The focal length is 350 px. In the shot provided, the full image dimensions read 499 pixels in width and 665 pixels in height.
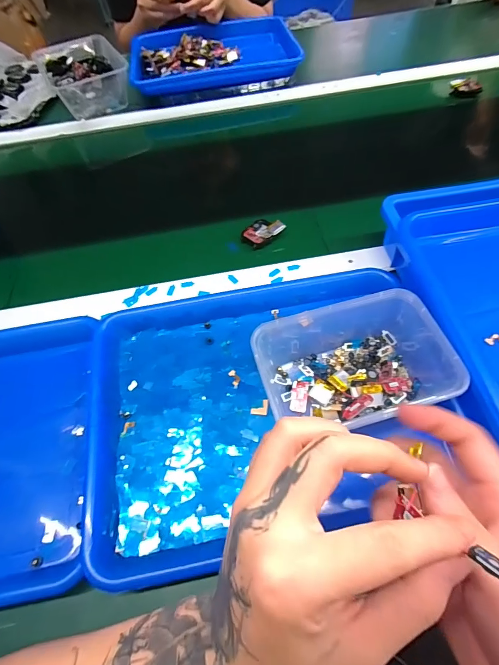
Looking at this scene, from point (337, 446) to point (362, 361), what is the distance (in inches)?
8.60

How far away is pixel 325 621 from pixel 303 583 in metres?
0.018

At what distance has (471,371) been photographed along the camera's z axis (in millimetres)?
288

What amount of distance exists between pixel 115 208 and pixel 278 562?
1.174 metres

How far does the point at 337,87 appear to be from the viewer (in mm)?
656

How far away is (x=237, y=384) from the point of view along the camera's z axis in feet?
1.165

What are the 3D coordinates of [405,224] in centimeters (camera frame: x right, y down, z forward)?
(16.5, -11.4, 37.3)

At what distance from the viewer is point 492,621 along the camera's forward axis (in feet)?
0.508

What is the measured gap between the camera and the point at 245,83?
0.674m

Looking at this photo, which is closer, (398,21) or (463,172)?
(463,172)

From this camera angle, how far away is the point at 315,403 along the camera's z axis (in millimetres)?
336

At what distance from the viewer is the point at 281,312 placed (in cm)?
40.1

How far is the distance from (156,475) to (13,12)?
6.483ft

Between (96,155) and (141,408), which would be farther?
(96,155)

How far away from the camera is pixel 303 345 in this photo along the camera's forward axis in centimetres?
37.2

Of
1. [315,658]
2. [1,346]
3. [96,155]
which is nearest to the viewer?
[315,658]

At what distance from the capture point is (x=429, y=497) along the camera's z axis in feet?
0.588

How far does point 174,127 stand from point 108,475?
72.7cm

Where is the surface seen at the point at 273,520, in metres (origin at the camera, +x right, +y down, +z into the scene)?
(0.010, 0.076, 0.142)

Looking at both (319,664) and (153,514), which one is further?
(153,514)

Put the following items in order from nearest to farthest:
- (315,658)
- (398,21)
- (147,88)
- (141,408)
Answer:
(315,658) < (141,408) < (147,88) < (398,21)

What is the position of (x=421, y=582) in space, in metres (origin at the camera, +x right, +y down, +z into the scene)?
(0.068, 0.099, 0.140)

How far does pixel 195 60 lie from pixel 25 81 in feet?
1.252
